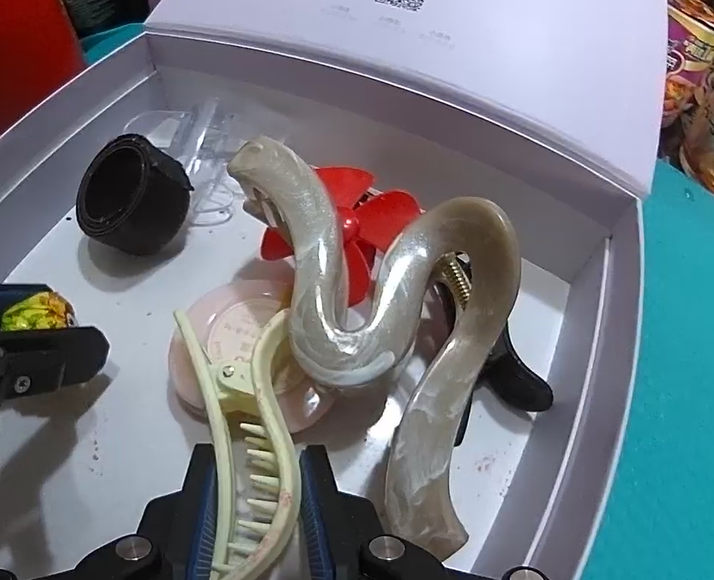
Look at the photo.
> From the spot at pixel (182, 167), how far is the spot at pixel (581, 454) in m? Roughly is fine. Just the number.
0.17
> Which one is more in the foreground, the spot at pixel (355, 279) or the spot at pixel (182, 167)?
spot at pixel (355, 279)
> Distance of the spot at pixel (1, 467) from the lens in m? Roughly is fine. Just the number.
0.12
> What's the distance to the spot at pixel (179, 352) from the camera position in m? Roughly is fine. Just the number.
0.14
